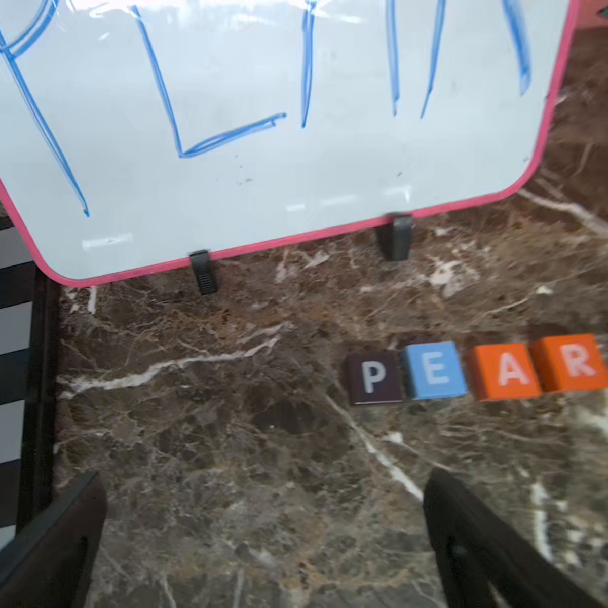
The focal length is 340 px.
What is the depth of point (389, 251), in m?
0.25
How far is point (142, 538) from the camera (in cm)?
20.1
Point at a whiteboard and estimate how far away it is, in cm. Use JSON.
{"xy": [168, 127], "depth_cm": 20.0}
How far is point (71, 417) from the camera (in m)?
0.23
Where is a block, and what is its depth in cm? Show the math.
Location: (567, 357)
Edges: (569, 336), (574, 390)
Apparent size = √((574 - 569)² + (390 - 336)²) = 54 px
Physical size ≈ 3.0 cm
Depth = focal length · physical size / apparent size = 340 · 3.0 / 54 = 18.9 cm
